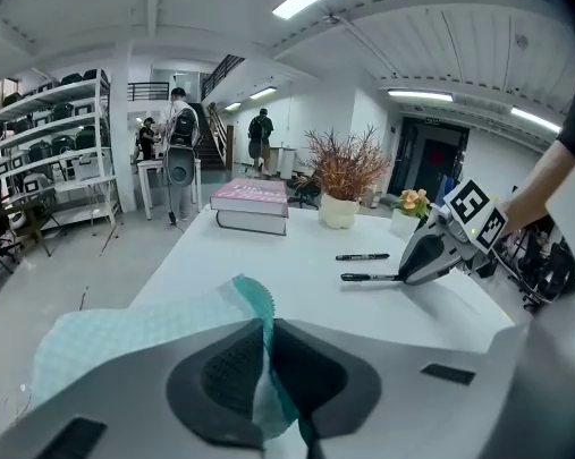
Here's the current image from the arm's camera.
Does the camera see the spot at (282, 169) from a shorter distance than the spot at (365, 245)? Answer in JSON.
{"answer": false}
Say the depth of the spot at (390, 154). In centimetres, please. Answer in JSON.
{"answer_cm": 421}
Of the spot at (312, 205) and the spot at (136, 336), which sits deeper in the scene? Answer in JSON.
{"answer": "spot at (312, 205)"}
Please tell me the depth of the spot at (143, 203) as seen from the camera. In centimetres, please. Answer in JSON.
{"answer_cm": 227}
